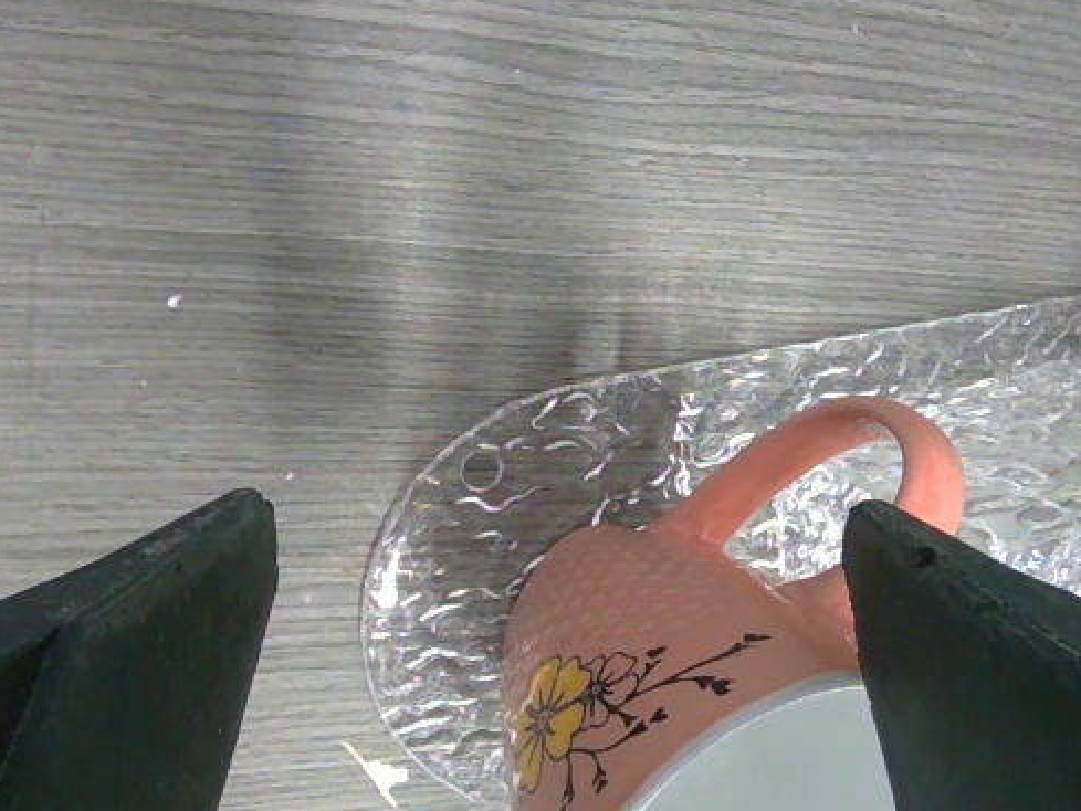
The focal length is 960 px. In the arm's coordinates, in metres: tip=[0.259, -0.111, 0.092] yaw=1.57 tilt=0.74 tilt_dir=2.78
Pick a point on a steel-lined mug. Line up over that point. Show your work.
Steel-lined mug: at (659, 648)
Spot straight below the gripper: (458, 414)
Gap right in the picture ≈ 0.017 m
Gap up in the picture ≈ -0.024 m
Picture right, in the arm's axes = (cos(yaw), sin(yaw)) = (cos(1.57), sin(1.57)) = (0.001, 1.000)
Picture up, in the arm's axes = (-sin(yaw), cos(yaw)) = (-1.000, 0.001)
Move = gap right × picture right + gap up × picture up = 0.017 × (0.001, 1.000) + (-0.024) × (-1.000, 0.001) = (0.024, 0.017) m
New position = tip + move = (0.259, -0.111) + (0.024, 0.017) = (0.283, -0.094) m
Distance to move = √(0.024² + 0.017²) = 0.029 m
Lined up before the move (within 0.02 m)? 0.029 ≥ 0.02, so no
